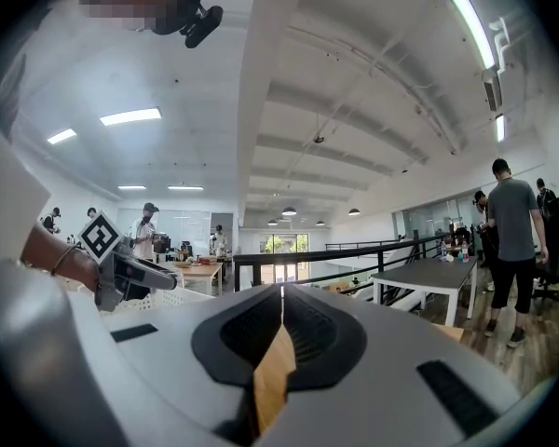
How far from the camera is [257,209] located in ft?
22.988

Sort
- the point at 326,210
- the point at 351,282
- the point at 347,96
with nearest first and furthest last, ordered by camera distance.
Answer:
the point at 347,96
the point at 326,210
the point at 351,282

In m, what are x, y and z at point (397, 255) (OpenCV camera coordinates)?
(3.527, 1.006, 3.464)

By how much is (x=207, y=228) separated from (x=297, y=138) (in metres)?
4.559

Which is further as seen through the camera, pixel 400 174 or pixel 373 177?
pixel 373 177

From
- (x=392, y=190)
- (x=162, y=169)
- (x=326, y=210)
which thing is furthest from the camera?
(x=326, y=210)

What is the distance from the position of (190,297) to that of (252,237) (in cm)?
661.4

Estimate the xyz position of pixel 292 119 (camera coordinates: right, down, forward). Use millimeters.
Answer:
(280, -2360, 2739)

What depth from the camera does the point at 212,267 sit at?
74.54 inches

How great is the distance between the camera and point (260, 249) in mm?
6692

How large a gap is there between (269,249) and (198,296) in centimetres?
663.4

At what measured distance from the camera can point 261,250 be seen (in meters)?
6.685

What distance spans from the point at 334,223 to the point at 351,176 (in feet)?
10.892

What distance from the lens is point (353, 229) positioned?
22.608 ft

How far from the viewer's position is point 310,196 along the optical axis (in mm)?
6652

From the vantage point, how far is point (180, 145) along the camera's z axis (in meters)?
3.181

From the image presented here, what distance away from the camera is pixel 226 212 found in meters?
5.538

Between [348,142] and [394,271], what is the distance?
3.703m

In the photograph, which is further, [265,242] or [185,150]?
[265,242]

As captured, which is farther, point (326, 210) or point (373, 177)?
point (326, 210)

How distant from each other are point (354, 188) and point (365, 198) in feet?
2.922

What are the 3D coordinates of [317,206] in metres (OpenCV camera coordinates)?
(2.090, -0.948, 7.601)

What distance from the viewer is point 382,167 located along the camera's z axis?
4.658 m
